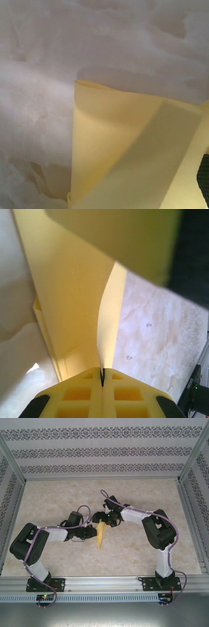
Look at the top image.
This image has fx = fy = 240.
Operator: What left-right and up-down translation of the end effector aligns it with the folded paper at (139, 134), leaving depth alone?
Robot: 2.0 cm to the right; 0.7 cm up
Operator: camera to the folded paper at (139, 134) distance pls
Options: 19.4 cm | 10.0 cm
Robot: 10.0 cm
